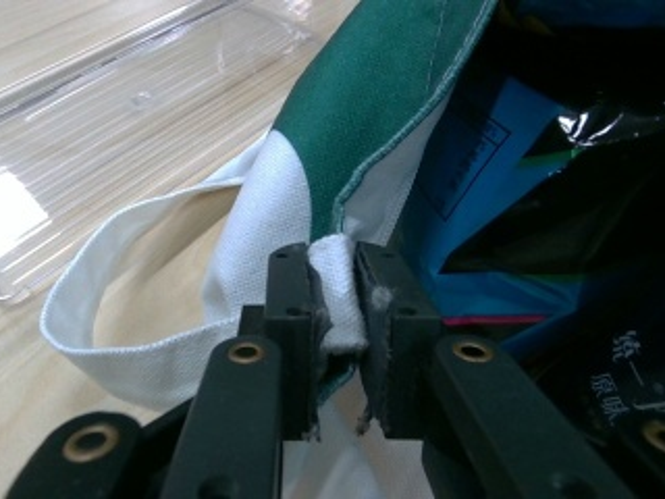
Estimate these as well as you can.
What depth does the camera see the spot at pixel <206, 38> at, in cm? 31.5
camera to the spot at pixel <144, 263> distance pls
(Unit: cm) 20.0
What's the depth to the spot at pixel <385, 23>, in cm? 10.6
